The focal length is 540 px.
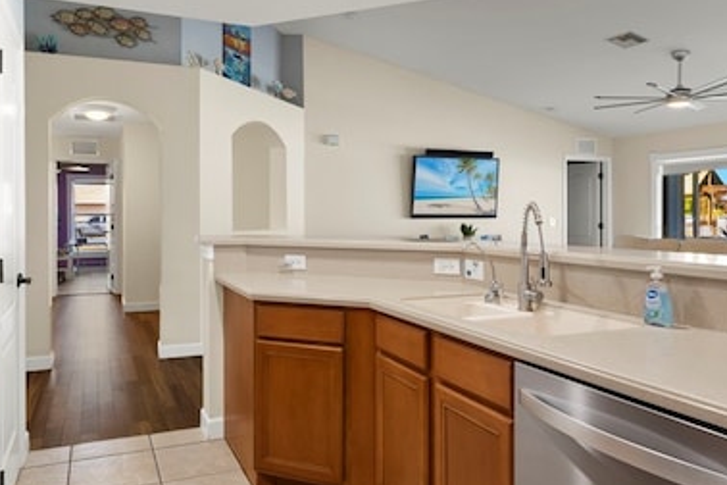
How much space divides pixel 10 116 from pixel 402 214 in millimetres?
5448

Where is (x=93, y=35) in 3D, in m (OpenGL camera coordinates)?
(-2.37, 1.81, -4.43)

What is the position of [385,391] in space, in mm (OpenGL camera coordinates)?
(74, -574, -2165)

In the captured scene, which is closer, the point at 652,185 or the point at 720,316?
the point at 720,316

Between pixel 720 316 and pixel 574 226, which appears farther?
pixel 574 226

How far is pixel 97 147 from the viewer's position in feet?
27.4

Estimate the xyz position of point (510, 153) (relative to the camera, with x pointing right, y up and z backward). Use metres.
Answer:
(2.13, 1.34, -8.23)

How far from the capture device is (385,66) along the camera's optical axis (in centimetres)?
708

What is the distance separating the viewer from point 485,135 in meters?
7.98

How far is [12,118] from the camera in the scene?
235 centimetres

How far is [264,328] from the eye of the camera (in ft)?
7.77

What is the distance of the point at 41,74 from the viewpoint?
13.2 feet

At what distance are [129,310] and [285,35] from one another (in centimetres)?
400

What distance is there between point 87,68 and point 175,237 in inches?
62.5

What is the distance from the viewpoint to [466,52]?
6.34 meters

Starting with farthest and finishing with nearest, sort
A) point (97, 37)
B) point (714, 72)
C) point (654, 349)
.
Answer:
point (714, 72) > point (97, 37) > point (654, 349)

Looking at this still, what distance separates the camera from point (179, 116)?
14.8 feet

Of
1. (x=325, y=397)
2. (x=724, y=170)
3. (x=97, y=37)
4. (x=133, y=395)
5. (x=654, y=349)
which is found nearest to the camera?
(x=654, y=349)

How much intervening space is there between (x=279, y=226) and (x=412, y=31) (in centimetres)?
260

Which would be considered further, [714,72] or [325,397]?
[714,72]

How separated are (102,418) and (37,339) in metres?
1.51

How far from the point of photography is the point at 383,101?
708 centimetres

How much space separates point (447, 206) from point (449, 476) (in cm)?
593
